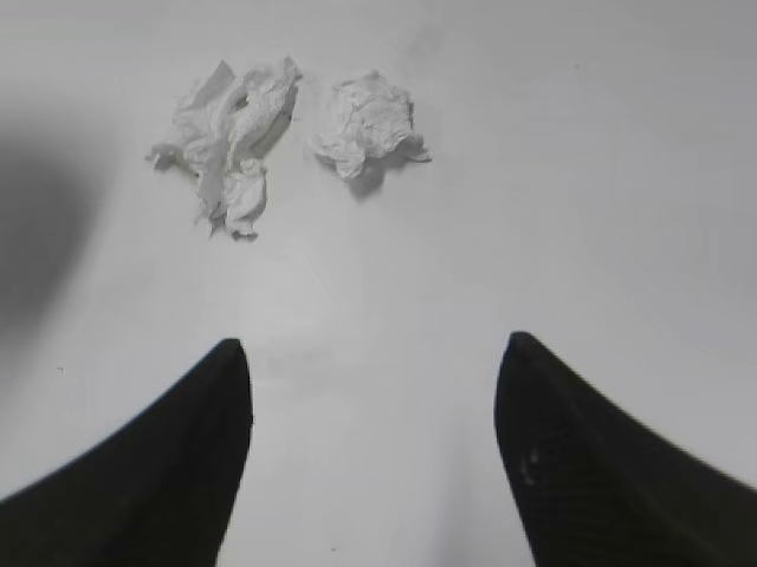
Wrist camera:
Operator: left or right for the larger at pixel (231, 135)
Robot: left
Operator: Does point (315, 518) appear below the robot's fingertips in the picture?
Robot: yes
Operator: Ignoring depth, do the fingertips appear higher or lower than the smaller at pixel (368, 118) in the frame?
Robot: lower
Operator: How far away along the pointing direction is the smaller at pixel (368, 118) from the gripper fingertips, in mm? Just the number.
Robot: 235
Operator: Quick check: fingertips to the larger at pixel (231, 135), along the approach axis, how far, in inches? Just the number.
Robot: 9.6
